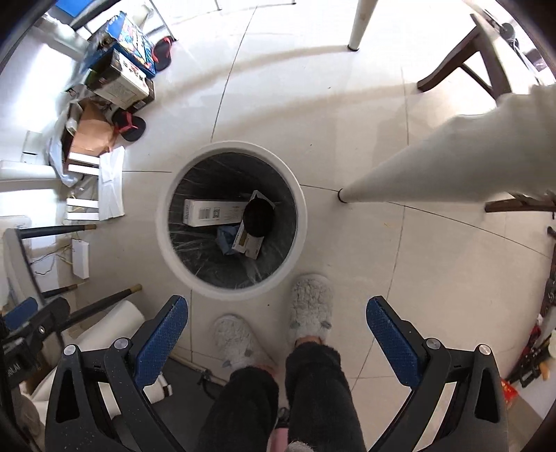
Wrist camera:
[request] Tell me the distance from the viewpoint to pixel (x=337, y=147).
[reply] 0.540 m
[request] Farther one, pixel (x=270, y=156) or pixel (x=303, y=314)?
[reply] pixel (x=303, y=314)
[request] What's the distance to pixel (x=370, y=366) from the camera position?
[reply] 0.581 m
[request] Any idea how far pixel (x=303, y=314) is from pixel (x=396, y=148)?
[reply] 0.543 m
